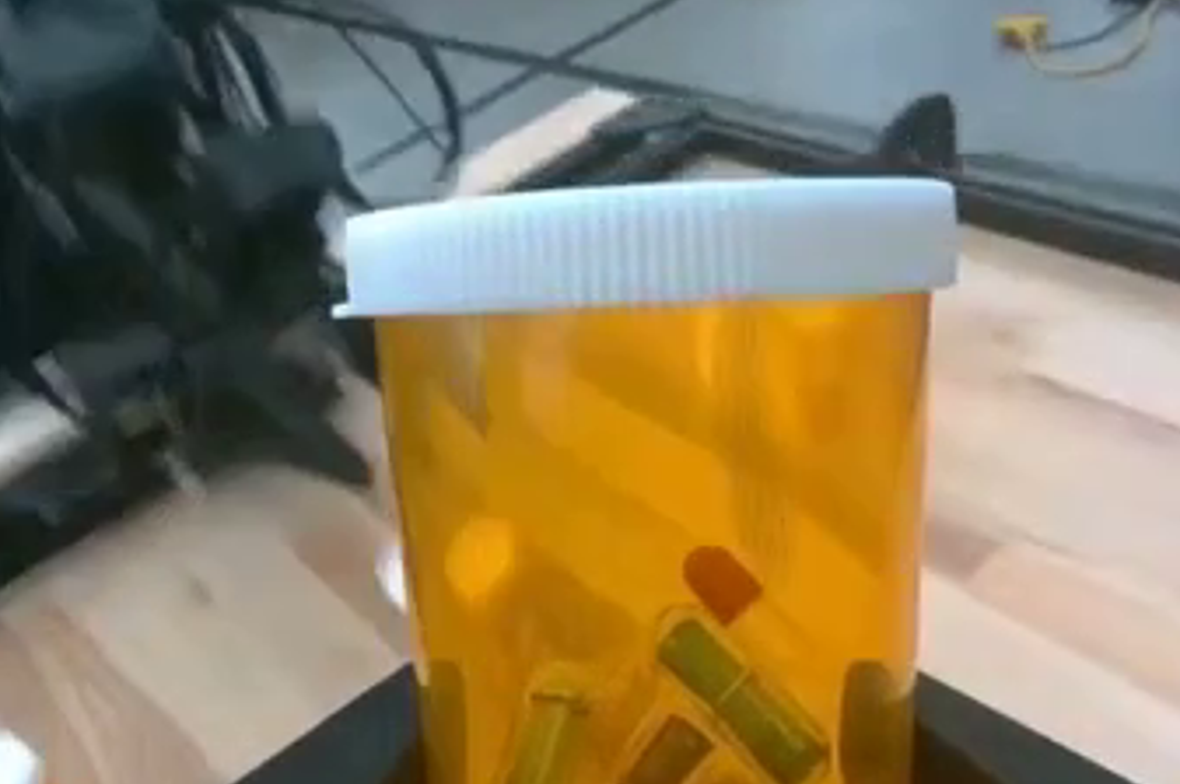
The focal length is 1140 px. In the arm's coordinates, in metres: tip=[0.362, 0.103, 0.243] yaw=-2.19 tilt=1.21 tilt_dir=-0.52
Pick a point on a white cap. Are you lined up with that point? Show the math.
White cap: pixel (695, 239)
Spot straight below the gripper: (658, 708)
Error right in the picture ≈ 0.012 m
Error up in the picture ≈ -0.003 m
Picture right, in the arm's axes = (cos(yaw), sin(yaw)) = (cos(-2.19), sin(-2.19)) = (-0.580, -0.814)
Picture up, in the arm's axes = (-sin(yaw), cos(yaw)) = (0.814, -0.580)
Move = error right × picture right + error up × picture up = 0.012 × (-0.580, -0.814) + (-0.003) × (0.814, -0.580) = (-0.009, -0.008) m
New position = tip + move = (0.362, 0.103) + (-0.009, -0.008) = (0.353, 0.095) m
Length of the move = √((-0.009)² + (-0.008)²) = 0.012 m
Lined up (within 0.02 m)? 0.012 < 0.02, so yes
